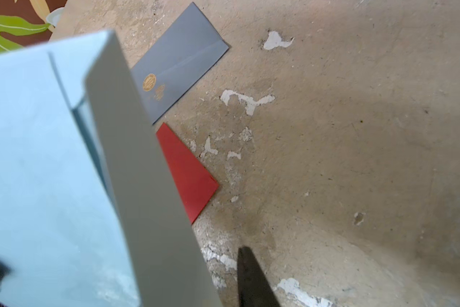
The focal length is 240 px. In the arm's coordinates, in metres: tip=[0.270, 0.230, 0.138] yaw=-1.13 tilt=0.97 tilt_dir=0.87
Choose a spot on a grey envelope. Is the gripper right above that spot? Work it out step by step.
Grey envelope: at (190, 47)
Where the gripper would land: (289, 245)
Error right in the image ≈ -0.099 m
Error up in the image ≈ 0.214 m
Image right, in the arm's axes = (cos(yaw), sin(yaw)) = (cos(-1.13), sin(-1.13)) = (0.427, -0.904)
Image up, in the arm's axes = (-sin(yaw), cos(yaw)) = (0.904, 0.427)
Move = error right × image right + error up × image up = -0.099 × (0.427, -0.904) + 0.214 × (0.904, 0.427) = (0.151, 0.181) m
Goal = tip + move = (0.270, 0.230) + (0.151, 0.181) = (0.421, 0.411) m
Distance to move = √(0.151² + 0.181²) = 0.236 m
Lined up (within 0.02 m)? 0.236 ≥ 0.02, so no
